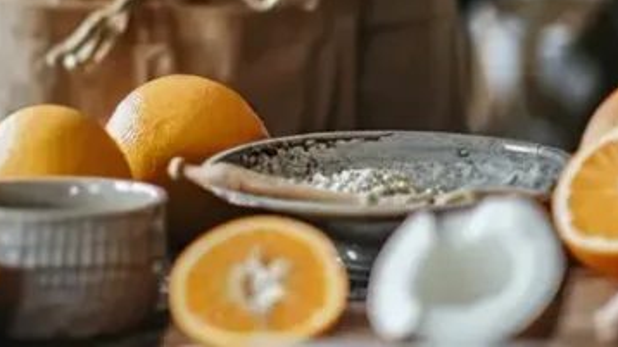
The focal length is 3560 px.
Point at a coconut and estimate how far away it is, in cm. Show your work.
Pixel: (468, 275)
Edges: (366, 301), (561, 249)
Apparent span = √((561 − 366)² + (301 − 249)²) = 202 px
Actual span ≈ 7.5 cm
Distance from the camera = focal length × actual span ÷ apparent span = 3560 × 7.5 ÷ 202 = 132.2 cm
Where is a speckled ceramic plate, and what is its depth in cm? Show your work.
Pixel: (394, 157)
Edges: (213, 192), (567, 161)
Apparent span = √((567 − 213)² + (192 − 161)²) = 355 px
Actual span ≈ 15.4 cm
Distance from the camera = focal length × actual span ÷ apparent span = 3560 × 15.4 ÷ 355 = 154.4 cm
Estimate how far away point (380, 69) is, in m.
2.253
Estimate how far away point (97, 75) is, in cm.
221.8
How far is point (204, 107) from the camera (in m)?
1.583
